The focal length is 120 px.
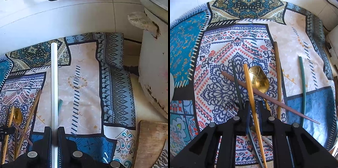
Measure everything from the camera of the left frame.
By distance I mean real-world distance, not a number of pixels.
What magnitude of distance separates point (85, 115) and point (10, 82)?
295mm

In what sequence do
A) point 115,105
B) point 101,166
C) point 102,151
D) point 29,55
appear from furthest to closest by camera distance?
point 29,55 > point 115,105 > point 102,151 > point 101,166

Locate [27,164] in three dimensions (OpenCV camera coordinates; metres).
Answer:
(-0.032, 0.049, 0.056)

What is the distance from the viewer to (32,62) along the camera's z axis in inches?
16.48

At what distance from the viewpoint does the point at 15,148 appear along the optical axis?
0.225m

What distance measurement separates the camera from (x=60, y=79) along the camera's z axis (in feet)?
1.114

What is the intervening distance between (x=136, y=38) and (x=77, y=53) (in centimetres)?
20.1

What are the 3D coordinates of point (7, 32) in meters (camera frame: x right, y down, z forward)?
(-0.246, -0.191, 0.332)

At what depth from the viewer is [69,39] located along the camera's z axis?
0.359 metres

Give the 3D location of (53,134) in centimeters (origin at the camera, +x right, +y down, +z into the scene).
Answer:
(-2.8, 4.8, 10.6)

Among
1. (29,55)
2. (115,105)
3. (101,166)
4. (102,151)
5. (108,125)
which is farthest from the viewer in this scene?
(29,55)

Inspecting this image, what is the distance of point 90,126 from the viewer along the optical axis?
24.6 cm

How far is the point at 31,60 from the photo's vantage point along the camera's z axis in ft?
1.372

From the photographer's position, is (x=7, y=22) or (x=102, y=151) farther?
(x=7, y=22)

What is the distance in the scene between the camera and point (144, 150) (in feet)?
0.615

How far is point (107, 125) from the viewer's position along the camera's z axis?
247 mm

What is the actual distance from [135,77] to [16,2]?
0.393 metres

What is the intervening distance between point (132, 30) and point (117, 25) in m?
0.050

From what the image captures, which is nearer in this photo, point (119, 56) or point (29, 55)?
point (119, 56)

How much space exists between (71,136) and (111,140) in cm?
8.7

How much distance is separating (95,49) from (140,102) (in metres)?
0.198

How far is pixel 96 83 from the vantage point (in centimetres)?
32.3

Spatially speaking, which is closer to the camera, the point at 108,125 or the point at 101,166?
the point at 101,166
